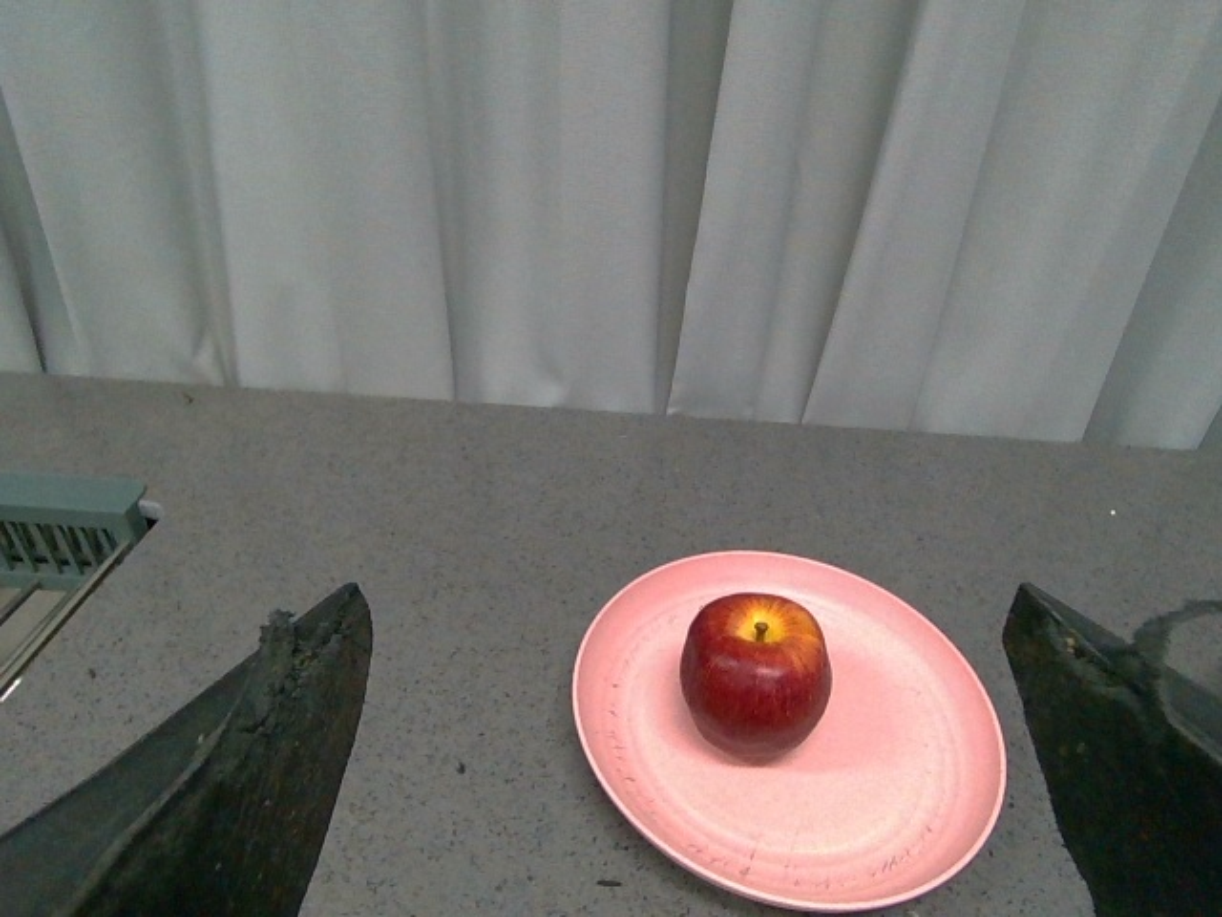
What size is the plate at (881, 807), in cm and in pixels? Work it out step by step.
Physical size: about 22.0 cm
Opposite edges: (589, 631), (990, 832)
Size in pixels = sqrt((990 - 589)^2 + (832 - 631)^2) = 449 px
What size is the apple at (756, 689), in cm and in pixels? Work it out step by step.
Physical size: about 8.3 cm
Opposite edges: (756, 593), (756, 761)
Size in pixels = 761 - 593 = 168 px
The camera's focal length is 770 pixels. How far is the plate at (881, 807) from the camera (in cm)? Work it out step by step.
Depth = focal length * physical size / size in pixels = 770 * 22.0 / 449 = 37.7 cm
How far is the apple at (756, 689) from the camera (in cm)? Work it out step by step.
Depth = focal length * physical size / size in pixels = 770 * 8.3 / 168 = 38.0 cm
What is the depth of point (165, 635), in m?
0.459
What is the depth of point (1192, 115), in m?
0.558
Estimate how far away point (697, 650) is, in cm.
38.1
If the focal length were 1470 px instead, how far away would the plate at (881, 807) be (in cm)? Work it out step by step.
Depth = focal length * physical size / size in pixels = 1470 * 22.0 / 449 = 72.0 cm
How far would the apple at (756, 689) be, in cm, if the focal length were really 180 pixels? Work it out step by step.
Depth = focal length * physical size / size in pixels = 180 * 8.3 / 168 = 8.9 cm
